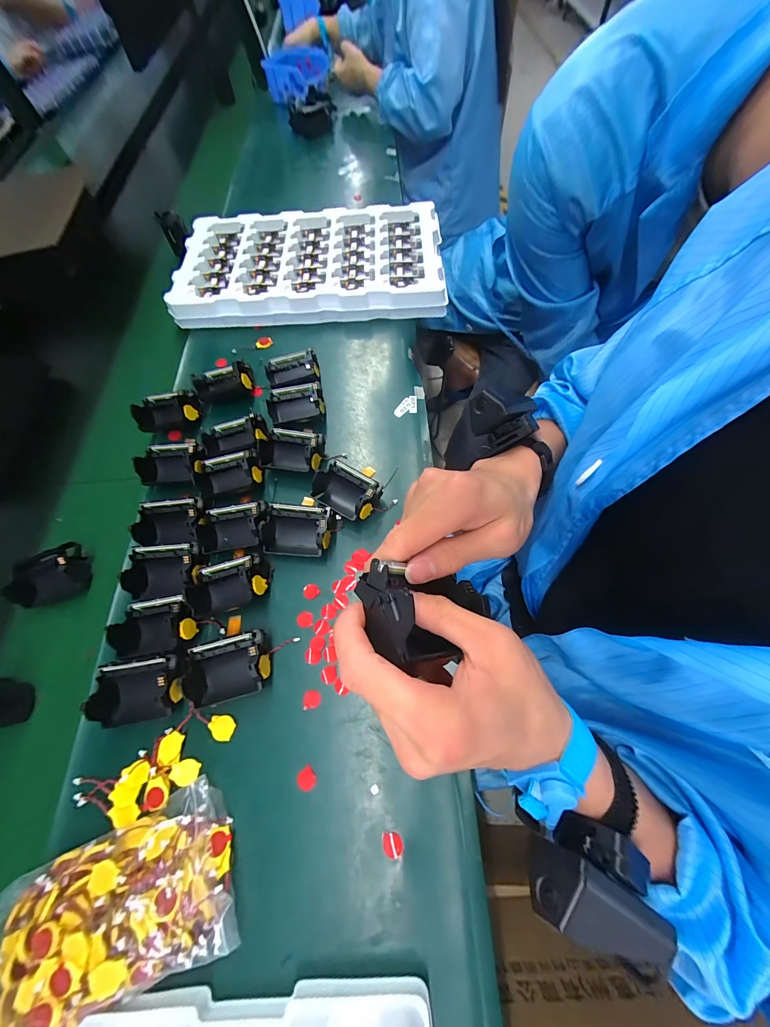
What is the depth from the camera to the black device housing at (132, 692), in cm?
31.6
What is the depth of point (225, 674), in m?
0.299
